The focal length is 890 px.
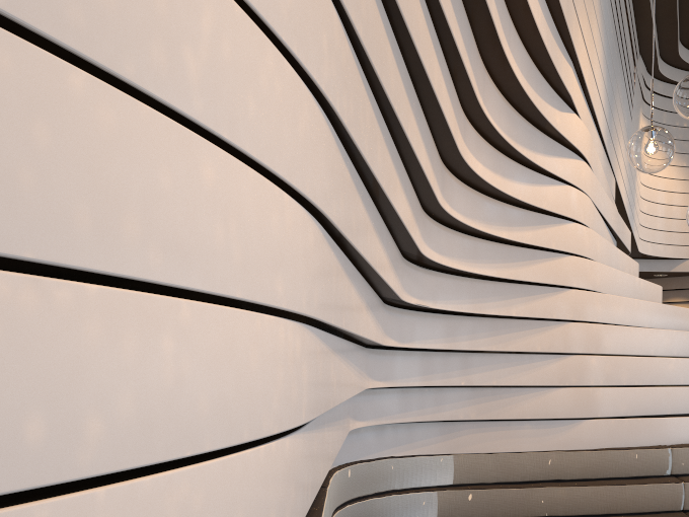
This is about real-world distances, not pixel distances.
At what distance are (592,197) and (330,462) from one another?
3393 millimetres

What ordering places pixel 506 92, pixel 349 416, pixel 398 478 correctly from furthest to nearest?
pixel 398 478, pixel 506 92, pixel 349 416

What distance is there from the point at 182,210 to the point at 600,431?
14.4 feet

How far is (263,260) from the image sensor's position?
3.94ft

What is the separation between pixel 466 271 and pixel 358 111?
2.40 metres

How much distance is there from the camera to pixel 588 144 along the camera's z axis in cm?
509

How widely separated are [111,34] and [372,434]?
11.7 ft

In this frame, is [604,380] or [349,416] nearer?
[349,416]

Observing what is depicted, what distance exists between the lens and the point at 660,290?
256 inches

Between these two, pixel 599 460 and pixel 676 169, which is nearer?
pixel 599 460

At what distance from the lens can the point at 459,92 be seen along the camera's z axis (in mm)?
3321

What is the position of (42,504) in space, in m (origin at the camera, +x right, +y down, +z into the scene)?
(-0.24, 0.20, 0.71)

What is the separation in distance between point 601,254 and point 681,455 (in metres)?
1.28

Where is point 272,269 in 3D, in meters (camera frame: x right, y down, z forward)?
(-0.10, 0.02, 1.24)

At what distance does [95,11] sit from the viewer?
821 millimetres

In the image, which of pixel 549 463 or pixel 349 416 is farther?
pixel 549 463

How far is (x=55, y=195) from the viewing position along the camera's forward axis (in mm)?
751

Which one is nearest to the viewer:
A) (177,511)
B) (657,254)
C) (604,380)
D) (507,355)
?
(177,511)

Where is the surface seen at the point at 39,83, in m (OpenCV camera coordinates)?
(-0.24, -0.14, 0.74)

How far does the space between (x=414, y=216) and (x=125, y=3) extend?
2358mm

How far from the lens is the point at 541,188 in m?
4.55

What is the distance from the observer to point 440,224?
3.87 meters

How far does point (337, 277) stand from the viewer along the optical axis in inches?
74.0
